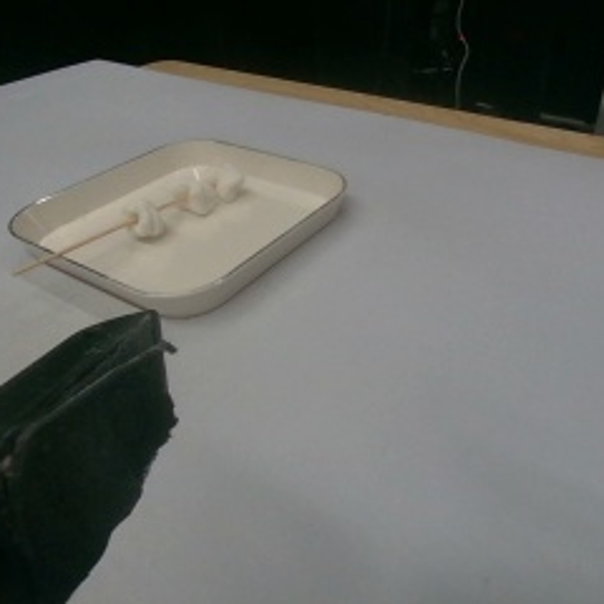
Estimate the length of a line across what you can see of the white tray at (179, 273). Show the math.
Physical span ≈ 15.5 cm
Edges: (76, 276), (321, 169)
Span in pixels = √((321 - 76)² + (276 - 169)²) = 267 px
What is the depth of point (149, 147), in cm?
42.9
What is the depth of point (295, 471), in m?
0.192
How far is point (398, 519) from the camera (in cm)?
17.7
